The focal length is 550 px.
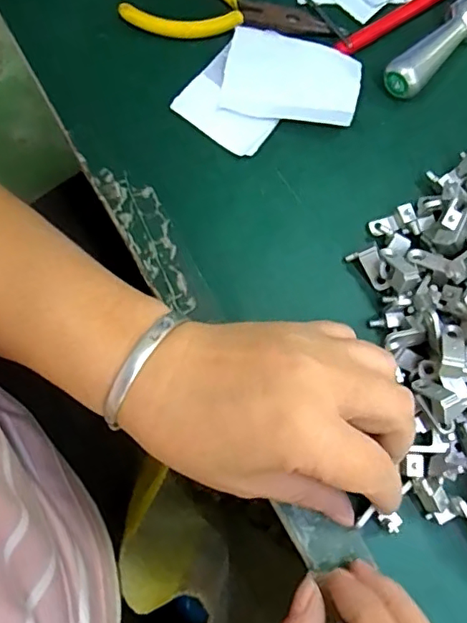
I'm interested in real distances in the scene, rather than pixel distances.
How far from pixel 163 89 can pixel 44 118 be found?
3.325ft

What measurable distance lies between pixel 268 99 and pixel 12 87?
1080 mm

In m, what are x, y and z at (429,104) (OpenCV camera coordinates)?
(0.112, -0.118, 0.303)

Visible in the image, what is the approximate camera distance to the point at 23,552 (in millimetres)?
240

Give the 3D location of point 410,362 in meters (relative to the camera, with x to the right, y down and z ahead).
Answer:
(0.085, 0.025, 0.263)

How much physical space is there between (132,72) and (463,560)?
0.30 metres

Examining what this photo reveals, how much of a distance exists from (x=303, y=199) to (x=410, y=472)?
146mm

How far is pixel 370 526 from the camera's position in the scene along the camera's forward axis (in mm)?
254

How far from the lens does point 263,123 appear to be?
0.29 meters

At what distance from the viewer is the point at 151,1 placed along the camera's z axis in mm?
313

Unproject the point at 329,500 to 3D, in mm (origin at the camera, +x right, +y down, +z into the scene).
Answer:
(41, 81, 237)

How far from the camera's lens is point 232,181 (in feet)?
0.95

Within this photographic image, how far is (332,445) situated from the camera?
19.8cm

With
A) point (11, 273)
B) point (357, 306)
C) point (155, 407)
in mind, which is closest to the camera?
point (155, 407)

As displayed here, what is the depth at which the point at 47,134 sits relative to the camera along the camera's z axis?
3.930ft

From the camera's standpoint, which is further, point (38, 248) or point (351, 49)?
point (351, 49)

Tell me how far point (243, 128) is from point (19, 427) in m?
0.22

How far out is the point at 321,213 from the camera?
0.29m

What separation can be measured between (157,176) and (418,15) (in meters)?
0.18

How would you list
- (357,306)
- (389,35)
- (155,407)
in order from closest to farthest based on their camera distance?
(155,407)
(357,306)
(389,35)

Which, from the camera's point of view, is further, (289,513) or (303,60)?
(303,60)

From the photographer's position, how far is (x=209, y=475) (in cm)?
21.6

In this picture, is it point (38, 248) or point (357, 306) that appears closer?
point (38, 248)
